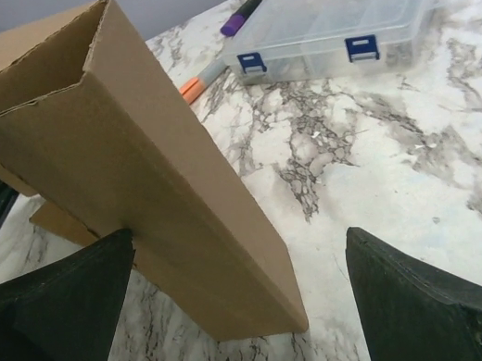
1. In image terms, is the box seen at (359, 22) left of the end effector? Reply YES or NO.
NO
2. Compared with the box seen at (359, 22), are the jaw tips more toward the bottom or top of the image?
bottom
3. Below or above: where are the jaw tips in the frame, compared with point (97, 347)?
above
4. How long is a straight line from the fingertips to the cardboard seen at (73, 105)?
7.8 centimeters
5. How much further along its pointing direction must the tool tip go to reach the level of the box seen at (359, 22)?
23.9 centimeters
